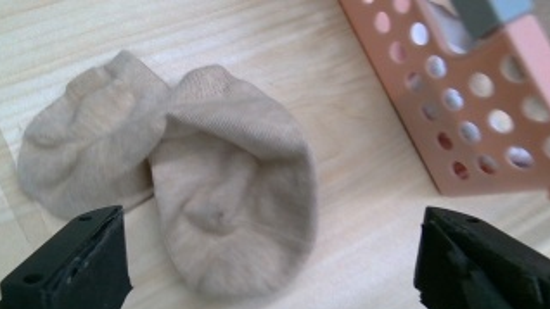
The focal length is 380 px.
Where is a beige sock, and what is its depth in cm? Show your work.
Pixel: (230, 159)
Edges: (214, 68), (254, 292)
Apparent size = √((254 − 214)² + (292 − 68)²) = 228 px
Real size ≈ 9.6 cm
Depth = focal length × real size ÷ apparent size = 380 × 9.6 ÷ 228 = 16.0 cm
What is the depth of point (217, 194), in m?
0.17
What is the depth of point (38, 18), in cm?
16.6
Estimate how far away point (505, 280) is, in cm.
7.1
